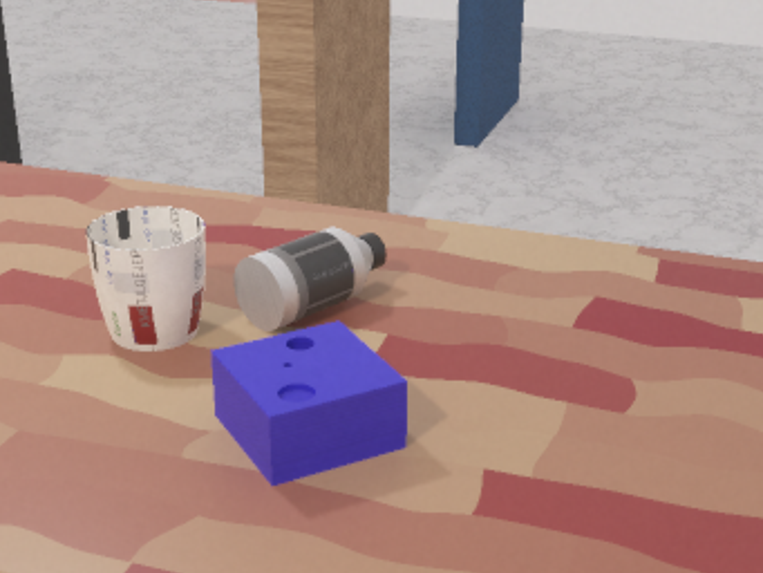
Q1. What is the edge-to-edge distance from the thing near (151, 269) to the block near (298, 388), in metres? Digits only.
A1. 0.10

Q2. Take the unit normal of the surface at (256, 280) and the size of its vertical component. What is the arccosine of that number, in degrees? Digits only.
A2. 90

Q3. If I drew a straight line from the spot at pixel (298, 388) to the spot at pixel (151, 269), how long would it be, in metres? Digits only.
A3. 0.17

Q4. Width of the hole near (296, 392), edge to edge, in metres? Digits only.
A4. 0.02

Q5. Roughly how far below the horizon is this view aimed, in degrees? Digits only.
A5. 25

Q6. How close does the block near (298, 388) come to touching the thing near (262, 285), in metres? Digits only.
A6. 0.08

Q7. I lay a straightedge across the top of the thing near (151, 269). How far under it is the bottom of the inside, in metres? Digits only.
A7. 0.08

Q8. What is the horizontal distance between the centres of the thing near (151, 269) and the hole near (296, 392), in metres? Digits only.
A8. 0.22

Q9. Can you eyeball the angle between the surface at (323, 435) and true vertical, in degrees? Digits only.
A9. 0

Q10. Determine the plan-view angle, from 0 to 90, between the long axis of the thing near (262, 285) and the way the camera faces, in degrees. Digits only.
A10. 45

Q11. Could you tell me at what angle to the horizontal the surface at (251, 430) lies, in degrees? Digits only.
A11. 90

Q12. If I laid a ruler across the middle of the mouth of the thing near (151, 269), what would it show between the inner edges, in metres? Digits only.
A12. 0.08

